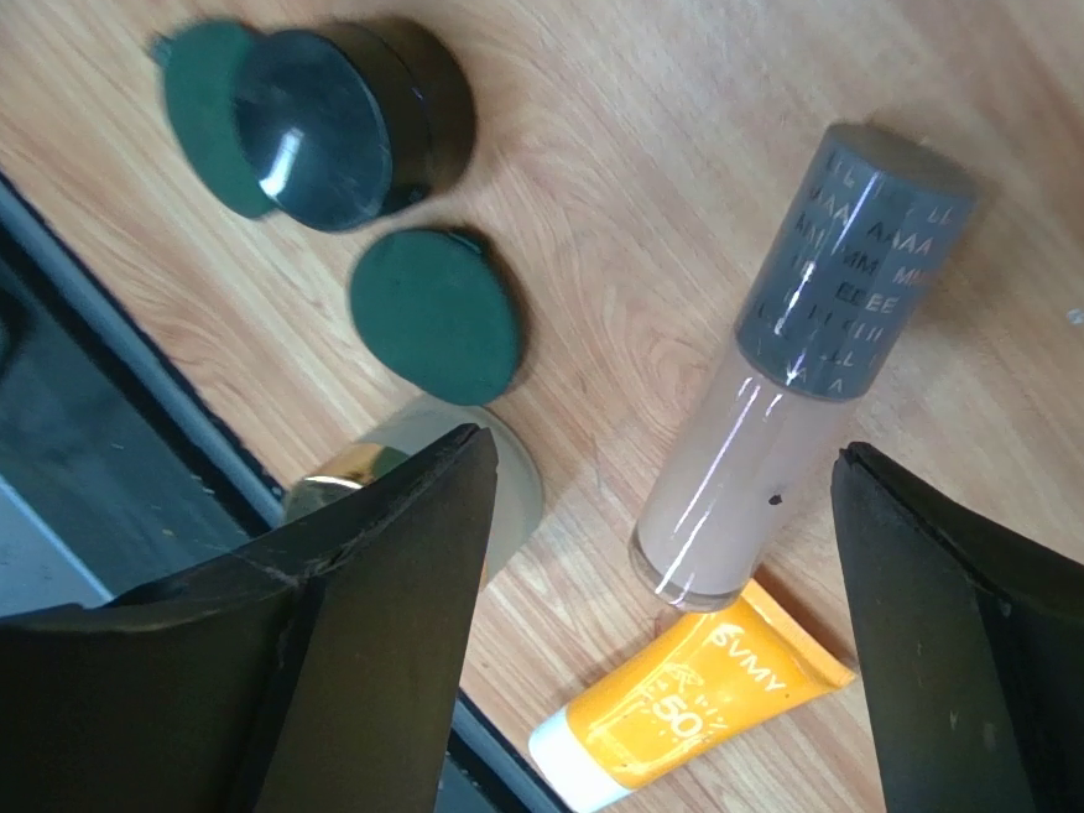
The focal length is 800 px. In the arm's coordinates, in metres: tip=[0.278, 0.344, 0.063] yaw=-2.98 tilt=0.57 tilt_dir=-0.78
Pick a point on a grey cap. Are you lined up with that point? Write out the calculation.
Grey cap: at (806, 358)
Spot straight below the gripper: (702, 399)
Error right in the picture ≈ 0.023 m
Error up in the picture ≈ 0.015 m
Picture right, in the arm's axes = (cos(yaw), sin(yaw)) = (cos(-2.98), sin(-2.98)) = (-0.987, -0.161)
Picture up, in the arm's axes = (-sin(yaw), cos(yaw)) = (0.161, -0.987)
Move = error right × picture right + error up × picture up = 0.023 × (-0.987, -0.161) + 0.015 × (0.161, -0.987) = (-0.020, -0.019) m
Goal = tip + move = (0.278, 0.344) + (-0.020, -0.019) = (0.258, 0.325) m
Length of the move = √((-0.020)² + (-0.019)²) = 0.028 m
Lined up (within 0.02 m)? 0.028 ≥ 0.02, so no
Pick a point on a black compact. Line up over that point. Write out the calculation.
Black compact: at (338, 121)
Spot straight below the gripper: (702, 399)
Error right in the picture ≈ -0.080 m
Error up in the picture ≈ 0.056 m
Picture right, in the arm's axes = (cos(yaw), sin(yaw)) = (cos(-2.98), sin(-2.98)) = (-0.987, -0.161)
Picture up, in the arm's axes = (-sin(yaw), cos(yaw)) = (0.161, -0.987)
Move = error right × picture right + error up × picture up = -0.080 × (-0.987, -0.161) + 0.056 × (0.161, -0.987) = (0.088, -0.042) m
Goal = tip + move = (0.278, 0.344) + (0.088, -0.042) = (0.366, 0.302) m
Length of the move = √(0.088² + (-0.042)²) = 0.098 m
Already lined up (within 0.02 m)? 0.098 ≥ 0.02, so no
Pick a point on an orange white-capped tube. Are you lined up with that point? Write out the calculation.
Orange white-capped tube: at (692, 710)
Spot straight below the gripper: (702, 399)
Error right in the picture ≈ -0.007 m
Error up in the picture ≈ -0.108 m
Picture right, in the arm's axes = (cos(yaw), sin(yaw)) = (cos(-2.98), sin(-2.98)) = (-0.987, -0.161)
Picture up, in the arm's axes = (-sin(yaw), cos(yaw)) = (0.161, -0.987)
Move = error right × picture right + error up × picture up = -0.007 × (-0.987, -0.161) + (-0.108) × (0.161, -0.987) = (-0.010, 0.108) m
Goal = tip + move = (0.278, 0.344) + (-0.010, 0.108) = (0.268, 0.452) m
Length of the move = √((-0.010)² + 0.108²) = 0.108 m
Lined up (within 0.02 m)? 0.108 ≥ 0.02, so no
